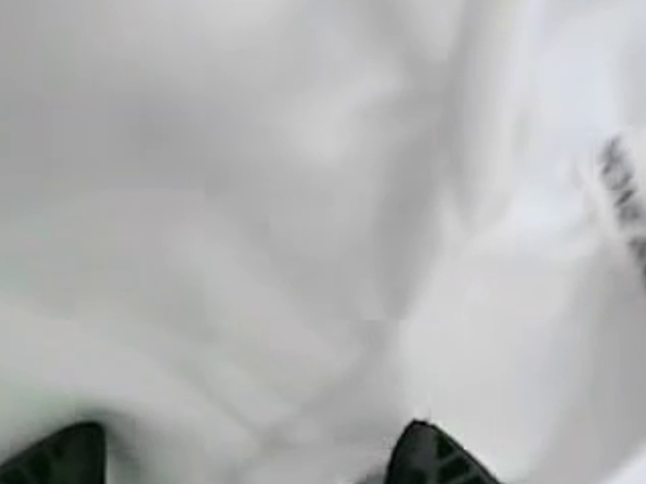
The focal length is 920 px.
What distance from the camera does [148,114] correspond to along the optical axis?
15.3cm

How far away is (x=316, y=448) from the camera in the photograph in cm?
14.3

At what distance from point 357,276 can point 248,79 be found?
3.9 cm

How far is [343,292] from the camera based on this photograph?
5.73 inches

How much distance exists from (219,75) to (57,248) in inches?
1.59

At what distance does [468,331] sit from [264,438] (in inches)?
1.43

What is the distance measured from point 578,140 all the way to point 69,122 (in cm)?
8.1

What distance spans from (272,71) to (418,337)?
0.165ft

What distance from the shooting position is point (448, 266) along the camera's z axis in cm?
14.7

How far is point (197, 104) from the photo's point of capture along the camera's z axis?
15.4cm

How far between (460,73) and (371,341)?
0.150 feet

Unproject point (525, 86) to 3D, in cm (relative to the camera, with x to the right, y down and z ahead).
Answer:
(3.1, -2.4, 14.8)

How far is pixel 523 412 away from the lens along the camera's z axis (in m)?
0.151

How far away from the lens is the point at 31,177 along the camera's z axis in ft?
0.462

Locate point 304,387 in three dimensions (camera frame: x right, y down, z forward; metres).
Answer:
(-0.003, 0.023, 0.144)

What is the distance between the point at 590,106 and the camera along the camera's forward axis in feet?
0.491

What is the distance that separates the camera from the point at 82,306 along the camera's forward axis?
0.139 meters

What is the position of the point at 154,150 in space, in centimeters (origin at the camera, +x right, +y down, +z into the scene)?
(-2.7, -1.5, 14.7)
